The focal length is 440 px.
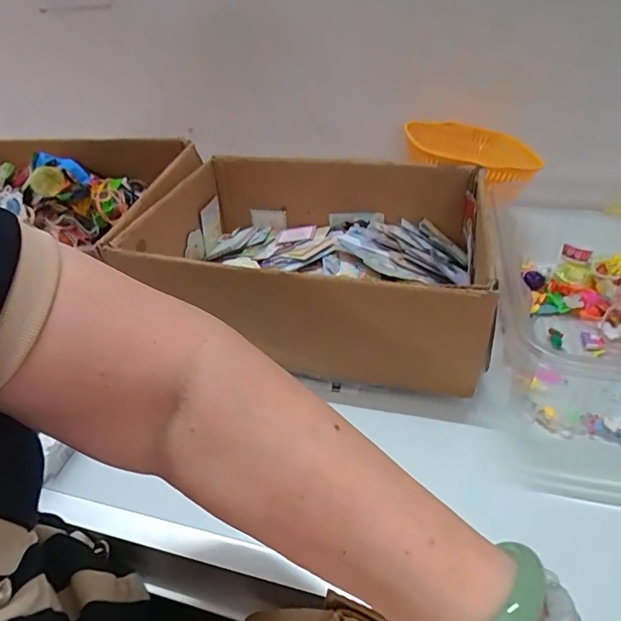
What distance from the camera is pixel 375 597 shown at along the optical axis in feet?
0.702

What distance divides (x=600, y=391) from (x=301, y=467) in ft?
1.326

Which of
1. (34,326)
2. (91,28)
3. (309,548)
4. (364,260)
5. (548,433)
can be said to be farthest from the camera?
(91,28)

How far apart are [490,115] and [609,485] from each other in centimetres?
52.5

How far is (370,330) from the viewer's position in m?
0.452

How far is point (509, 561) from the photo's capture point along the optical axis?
21.8 centimetres

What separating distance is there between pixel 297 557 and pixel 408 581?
60mm

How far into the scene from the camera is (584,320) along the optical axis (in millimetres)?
563

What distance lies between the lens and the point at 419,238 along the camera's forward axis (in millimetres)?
620

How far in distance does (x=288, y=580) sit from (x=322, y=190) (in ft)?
1.752

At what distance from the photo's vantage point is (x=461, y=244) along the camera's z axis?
0.654 metres

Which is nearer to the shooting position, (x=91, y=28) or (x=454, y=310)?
(x=454, y=310)

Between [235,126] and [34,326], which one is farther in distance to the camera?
[235,126]

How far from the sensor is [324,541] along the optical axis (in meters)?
0.218

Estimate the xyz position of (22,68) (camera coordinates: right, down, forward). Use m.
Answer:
(-0.593, -0.498, 0.908)

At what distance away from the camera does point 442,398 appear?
1.588 feet

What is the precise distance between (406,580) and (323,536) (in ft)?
0.140

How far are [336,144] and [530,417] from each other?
0.595 m

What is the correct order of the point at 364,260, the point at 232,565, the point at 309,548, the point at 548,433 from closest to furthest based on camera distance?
the point at 309,548, the point at 232,565, the point at 548,433, the point at 364,260

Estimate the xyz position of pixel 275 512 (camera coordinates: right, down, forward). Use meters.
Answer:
(-0.018, 0.103, 0.225)

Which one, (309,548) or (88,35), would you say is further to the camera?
(88,35)

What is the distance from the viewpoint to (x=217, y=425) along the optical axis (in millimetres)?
229

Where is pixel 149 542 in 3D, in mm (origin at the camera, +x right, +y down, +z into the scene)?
(-140, 202, 384)
